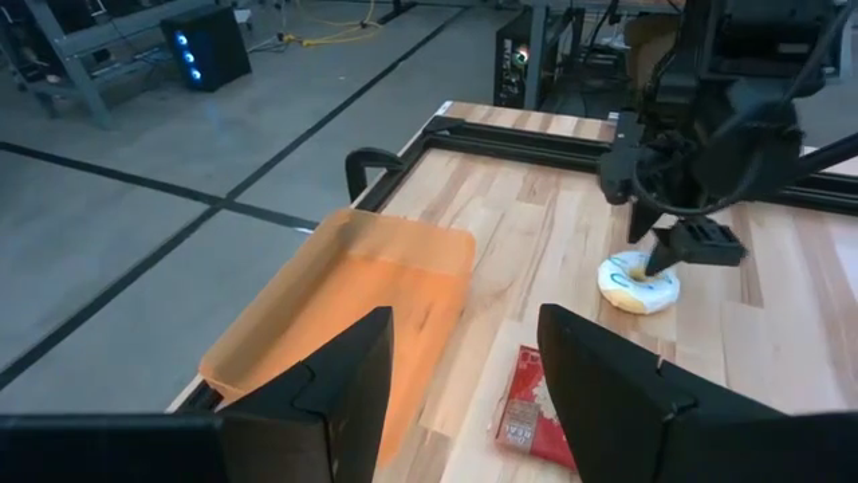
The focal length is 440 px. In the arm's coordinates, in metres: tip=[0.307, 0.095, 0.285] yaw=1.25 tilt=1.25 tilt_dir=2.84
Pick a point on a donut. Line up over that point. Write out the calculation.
Donut: pixel (638, 294)
Where the gripper would land: below the picture
Gap right in the picture ≈ 0.193 m
Gap up in the picture ≈ 0.254 m
Picture right, in the arm's axes = (cos(yaw), sin(yaw)) = (cos(1.25), sin(1.25)) = (0.315, 0.949)
Picture up, in the arm's axes = (-sin(yaw), cos(yaw)) = (-0.949, 0.315)
Move = gap right × picture right + gap up × picture up = 0.193 × (0.315, 0.949) + 0.254 × (-0.949, 0.315) = (-0.180, 0.263) m
Target = tip + move = (0.307, 0.095) + (-0.180, 0.263) = (0.127, 0.358) m
Length of the move = √((-0.180)² + 0.263²) = 0.319 m
Lined up already (within 0.02 m)? 0.319 ≥ 0.02, so no
